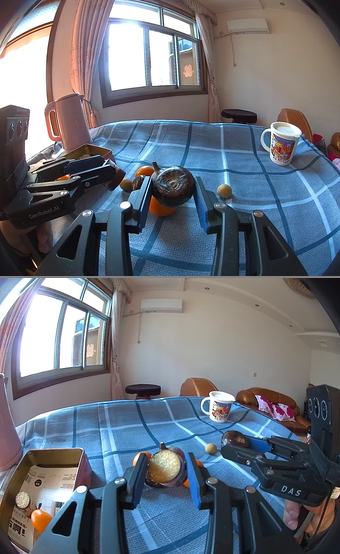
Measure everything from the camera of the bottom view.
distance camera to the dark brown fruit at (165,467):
11 centimeters
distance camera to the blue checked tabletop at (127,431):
34 centimeters
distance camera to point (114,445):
28 centimeters
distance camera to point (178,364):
227 centimeters
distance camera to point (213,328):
191 centimeters
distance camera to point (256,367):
214 centimeters
